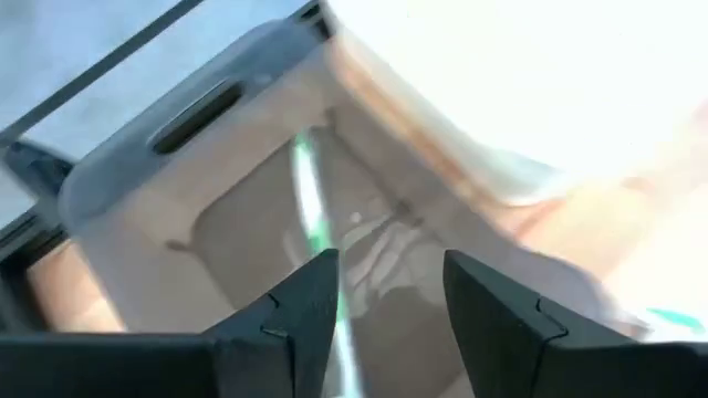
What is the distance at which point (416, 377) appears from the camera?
7.48 inches

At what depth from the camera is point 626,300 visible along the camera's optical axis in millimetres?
191

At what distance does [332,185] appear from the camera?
0.23m

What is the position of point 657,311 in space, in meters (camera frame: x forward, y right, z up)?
(0.168, 0.142, -0.051)

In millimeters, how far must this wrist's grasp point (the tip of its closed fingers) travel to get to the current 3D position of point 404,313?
103

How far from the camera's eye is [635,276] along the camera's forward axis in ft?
0.64

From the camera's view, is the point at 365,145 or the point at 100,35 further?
the point at 100,35

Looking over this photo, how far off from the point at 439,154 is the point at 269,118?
0.12m

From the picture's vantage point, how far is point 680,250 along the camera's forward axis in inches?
7.68

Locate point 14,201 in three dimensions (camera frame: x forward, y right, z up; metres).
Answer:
(0.224, -0.216, 0.001)

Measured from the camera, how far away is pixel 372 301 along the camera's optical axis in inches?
8.08

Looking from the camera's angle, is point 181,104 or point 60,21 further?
point 60,21

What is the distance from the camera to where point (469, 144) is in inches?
7.21

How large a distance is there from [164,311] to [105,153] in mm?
93

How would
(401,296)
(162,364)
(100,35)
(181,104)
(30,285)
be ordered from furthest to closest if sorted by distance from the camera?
(100,35) > (30,285) > (401,296) > (181,104) > (162,364)

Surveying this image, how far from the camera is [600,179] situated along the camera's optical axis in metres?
0.21

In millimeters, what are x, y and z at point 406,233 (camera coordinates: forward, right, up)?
(216, 30, -19)

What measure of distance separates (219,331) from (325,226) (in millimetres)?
160

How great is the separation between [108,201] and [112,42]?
1.65 meters

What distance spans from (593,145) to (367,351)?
0.15 metres

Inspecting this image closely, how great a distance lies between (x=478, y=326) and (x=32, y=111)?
1874mm

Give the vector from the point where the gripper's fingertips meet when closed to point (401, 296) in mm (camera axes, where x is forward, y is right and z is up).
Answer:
(95, 15, -35)

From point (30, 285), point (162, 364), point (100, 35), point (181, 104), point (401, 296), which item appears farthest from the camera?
point (100, 35)

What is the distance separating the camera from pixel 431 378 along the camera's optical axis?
0.621ft

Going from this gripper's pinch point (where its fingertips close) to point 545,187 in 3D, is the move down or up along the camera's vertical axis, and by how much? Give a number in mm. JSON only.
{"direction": "up", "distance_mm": 26}

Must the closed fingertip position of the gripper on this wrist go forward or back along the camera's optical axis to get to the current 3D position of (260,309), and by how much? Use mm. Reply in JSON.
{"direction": "back", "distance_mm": 42}

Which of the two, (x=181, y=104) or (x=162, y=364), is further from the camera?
(x=181, y=104)
